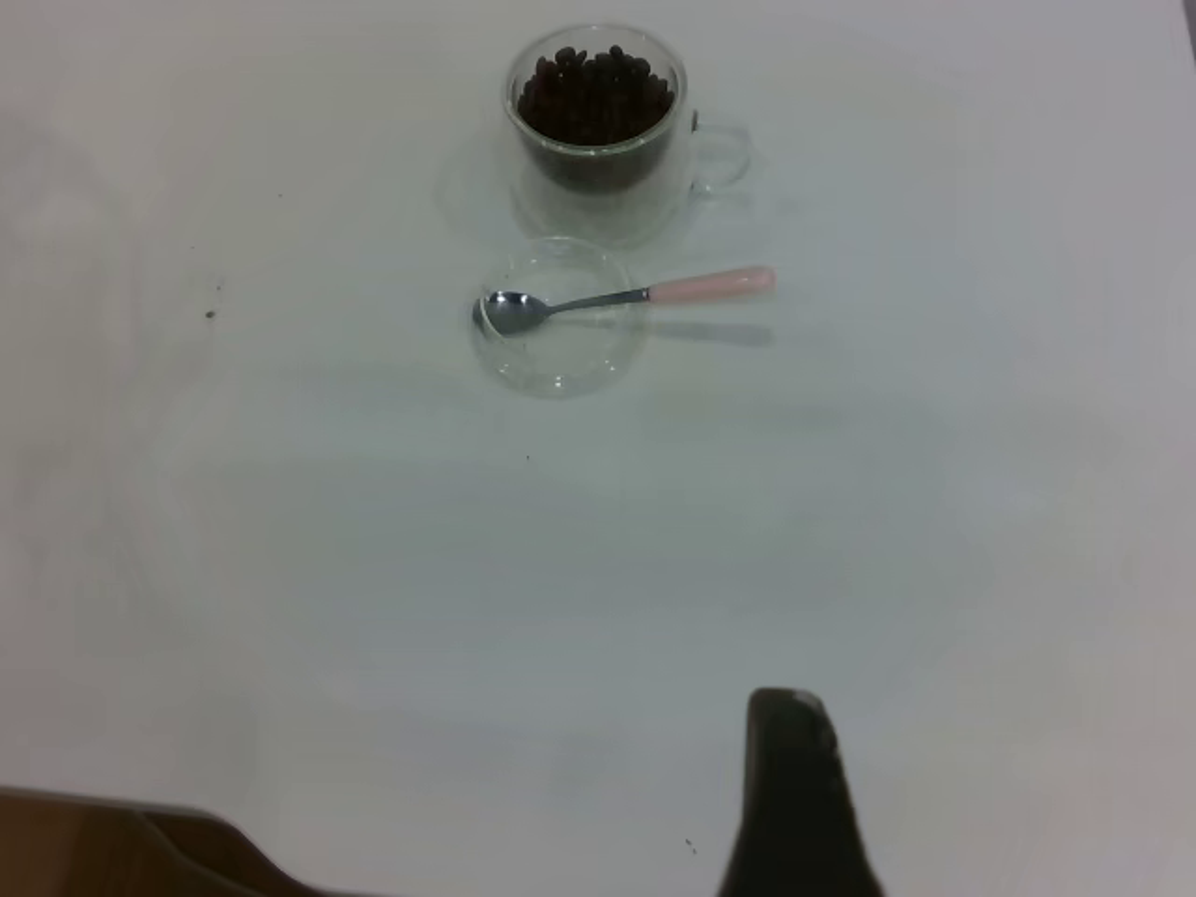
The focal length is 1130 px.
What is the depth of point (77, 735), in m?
0.475
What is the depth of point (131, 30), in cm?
67.0
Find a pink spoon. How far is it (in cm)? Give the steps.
Location: (512, 313)
Opposite edges: (483, 315), (775, 286)
Size in the image = √((775 − 483)² + (315 − 286)²) = 293 px
Physical size ≈ 14.5 cm
Distance = focal length × physical size / size in the image = 1130 × 14.5 / 293 = 55.9 cm
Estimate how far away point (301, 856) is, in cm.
44.9
